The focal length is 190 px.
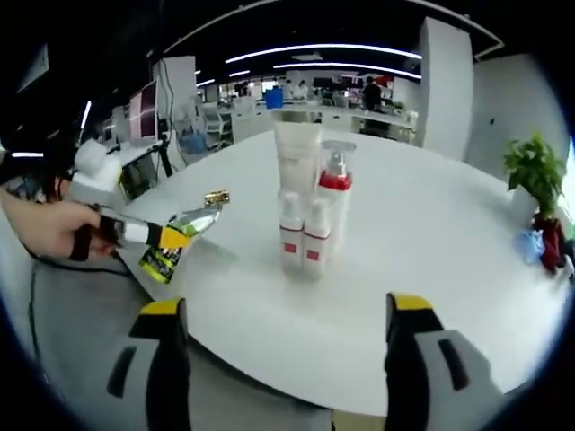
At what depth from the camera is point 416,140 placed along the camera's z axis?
216.0 centimetres

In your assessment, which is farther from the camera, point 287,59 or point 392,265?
point 287,59

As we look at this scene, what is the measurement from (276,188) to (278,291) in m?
0.28

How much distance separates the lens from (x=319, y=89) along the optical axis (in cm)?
439.3

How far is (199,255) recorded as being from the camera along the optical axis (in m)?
0.29

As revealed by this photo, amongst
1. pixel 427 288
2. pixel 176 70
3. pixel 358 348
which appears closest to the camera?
pixel 358 348

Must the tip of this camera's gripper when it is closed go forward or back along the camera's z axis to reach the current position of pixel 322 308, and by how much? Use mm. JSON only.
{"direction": "forward", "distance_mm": 82}

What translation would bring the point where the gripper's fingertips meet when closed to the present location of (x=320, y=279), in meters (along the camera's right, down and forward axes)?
(0.036, 0.035, 0.117)

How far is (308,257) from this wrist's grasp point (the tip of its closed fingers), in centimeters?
9.3

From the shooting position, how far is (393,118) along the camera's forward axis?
215.1cm

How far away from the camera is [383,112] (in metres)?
2.92

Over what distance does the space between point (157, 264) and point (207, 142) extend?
11.937 ft

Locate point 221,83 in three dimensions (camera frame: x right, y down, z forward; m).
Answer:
(-1.912, -3.869, 4.369)

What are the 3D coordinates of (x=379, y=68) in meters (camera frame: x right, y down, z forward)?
(2.730, -4.252, 3.742)

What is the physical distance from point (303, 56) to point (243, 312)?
6.21 metres

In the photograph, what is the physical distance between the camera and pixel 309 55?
13.255ft

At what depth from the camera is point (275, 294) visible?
23.0cm

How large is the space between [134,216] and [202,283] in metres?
0.36

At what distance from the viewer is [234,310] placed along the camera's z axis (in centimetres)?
21.1

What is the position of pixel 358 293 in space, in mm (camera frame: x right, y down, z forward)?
(96, 105, 221)

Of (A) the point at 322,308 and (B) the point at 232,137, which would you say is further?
(B) the point at 232,137

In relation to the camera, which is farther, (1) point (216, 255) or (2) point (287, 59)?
(2) point (287, 59)

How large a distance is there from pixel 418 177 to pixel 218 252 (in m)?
0.62

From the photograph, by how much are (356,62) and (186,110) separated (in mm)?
4802

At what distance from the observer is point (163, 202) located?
448mm

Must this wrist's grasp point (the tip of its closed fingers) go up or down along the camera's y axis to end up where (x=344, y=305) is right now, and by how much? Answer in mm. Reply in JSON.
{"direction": "down", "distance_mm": 60}

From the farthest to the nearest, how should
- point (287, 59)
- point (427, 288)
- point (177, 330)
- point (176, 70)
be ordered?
point (287, 59), point (176, 70), point (427, 288), point (177, 330)
